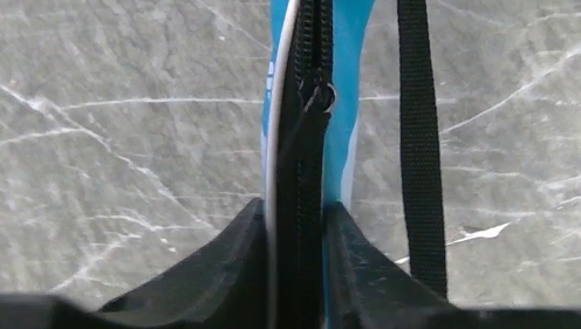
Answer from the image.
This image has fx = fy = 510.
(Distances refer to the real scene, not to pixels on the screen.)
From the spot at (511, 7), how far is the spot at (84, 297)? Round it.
42 centimeters
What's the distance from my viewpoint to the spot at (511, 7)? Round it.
34 centimeters
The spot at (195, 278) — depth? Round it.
9 centimeters
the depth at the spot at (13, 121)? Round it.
46 centimeters
